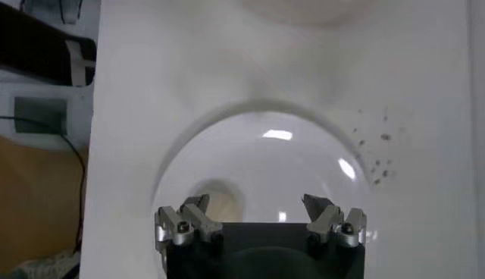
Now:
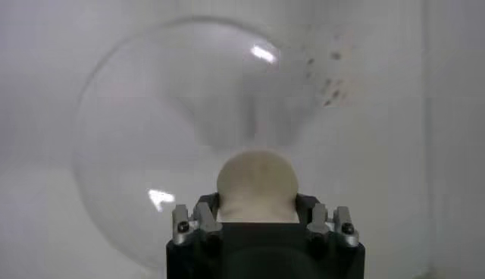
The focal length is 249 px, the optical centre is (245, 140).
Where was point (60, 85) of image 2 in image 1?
[142, 160]
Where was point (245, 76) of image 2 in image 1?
[301, 157]
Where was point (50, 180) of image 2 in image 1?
[126, 243]
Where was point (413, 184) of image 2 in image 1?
[462, 266]
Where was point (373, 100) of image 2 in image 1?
[420, 180]
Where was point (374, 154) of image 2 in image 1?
[421, 232]
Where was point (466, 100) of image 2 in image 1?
out of view
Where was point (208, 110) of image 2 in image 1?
[267, 186]
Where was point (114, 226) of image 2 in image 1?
out of view
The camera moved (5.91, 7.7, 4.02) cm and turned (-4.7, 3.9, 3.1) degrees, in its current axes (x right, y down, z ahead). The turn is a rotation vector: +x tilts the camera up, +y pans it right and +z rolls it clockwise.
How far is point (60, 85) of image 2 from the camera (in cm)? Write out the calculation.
In image 1: (142, 160)
Lens distortion: small
Without the rotation = (142, 160) rotated by (4.7, -3.9, -3.1) degrees = (123, 146)
Parallax in x = 123 − 60 = 63 px
Pixels from centre = 123 − 245 = -122 px
Depth = (focal length × move right − pixels from centre × move ahead) / parallax = (249 × 5.91 − (-122) × 4.02) / 63 = (1471.59 − (-490.44)) / 63 = 1962.03 / 63 = 31.1 cm
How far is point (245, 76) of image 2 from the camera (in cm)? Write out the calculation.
In image 1: (301, 157)
Lens distortion: small
Without the rotation = (301, 157) rotated by (4.7, -3.9, -3.1) degrees = (284, 134)
Parallax in y = 134 − 76 = 58 px
Pixels from centre = 134 − 140 = -6 px
Depth = (focal length × move down − pixels from centre × move ahead) / parallax = (249 × 7.7 − (-6) × 4.02) / 58 = (1917.3 − (-24.12)) / 58 = 1941.42 / 58 = 33.5 cm
